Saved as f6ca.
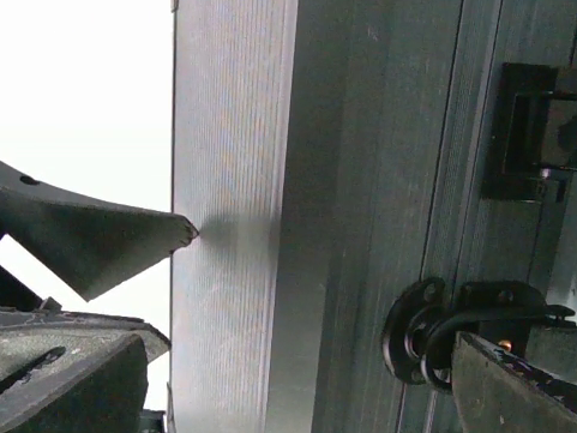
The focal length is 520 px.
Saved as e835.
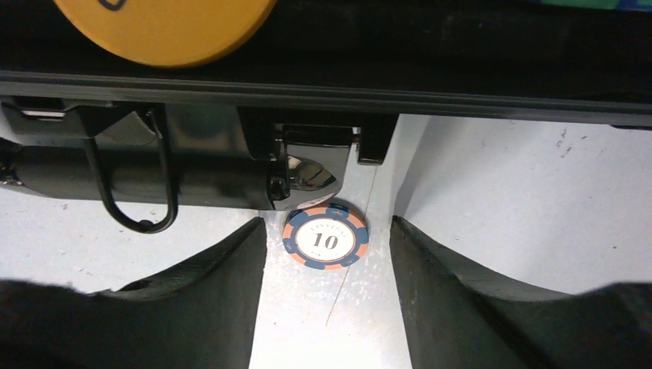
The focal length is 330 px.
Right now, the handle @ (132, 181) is 8cm from the gripper tips.
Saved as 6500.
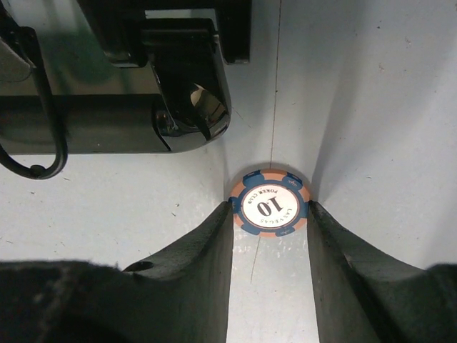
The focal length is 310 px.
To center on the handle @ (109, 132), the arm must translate left.
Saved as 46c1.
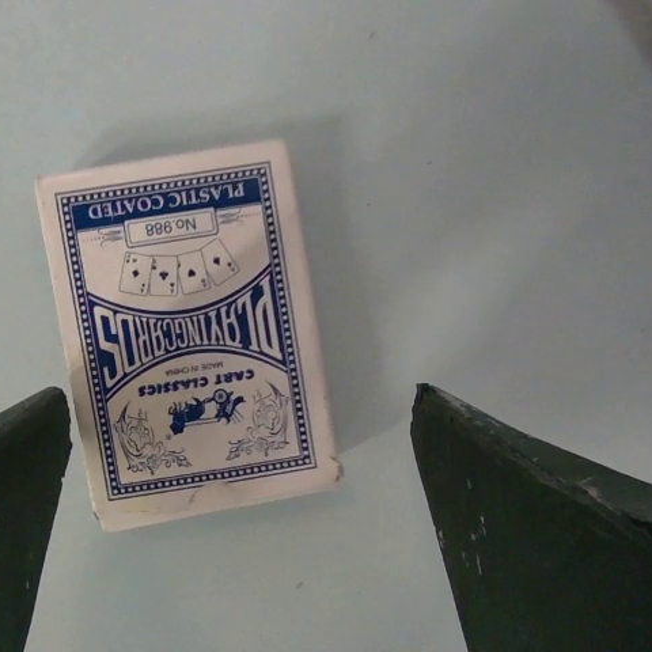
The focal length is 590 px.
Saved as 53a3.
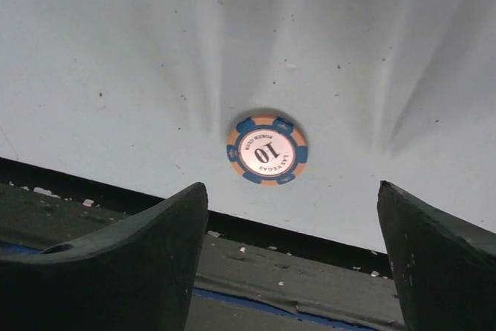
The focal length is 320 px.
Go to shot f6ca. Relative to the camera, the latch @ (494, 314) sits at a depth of 15cm.
